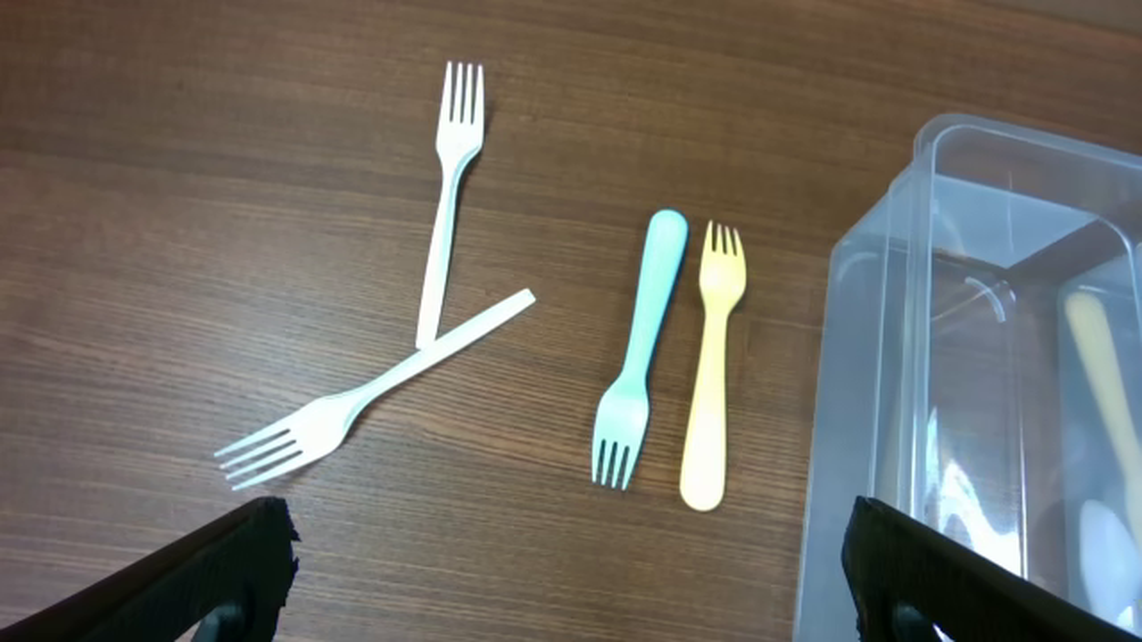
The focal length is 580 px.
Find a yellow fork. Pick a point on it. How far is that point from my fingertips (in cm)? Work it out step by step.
Where the fingertips would meet: pixel (565, 527), depth ≈ 9.5 cm
Yellow fork: pixel (723, 257), depth ≈ 32.0 cm
Forward = object depth - fingertip depth = 32.0 - 9.5 = 22.5 cm
Right of the fingertips ≈ 8.5 cm
Down from the fingertips ≈ -7.0 cm
Distance = √(forward² + right² + down²) = √(22.5² + 8.5² + (-7.0)²) = 25.0 cm
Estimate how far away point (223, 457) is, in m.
0.276
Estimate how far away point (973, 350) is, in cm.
32.5
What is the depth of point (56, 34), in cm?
34.7
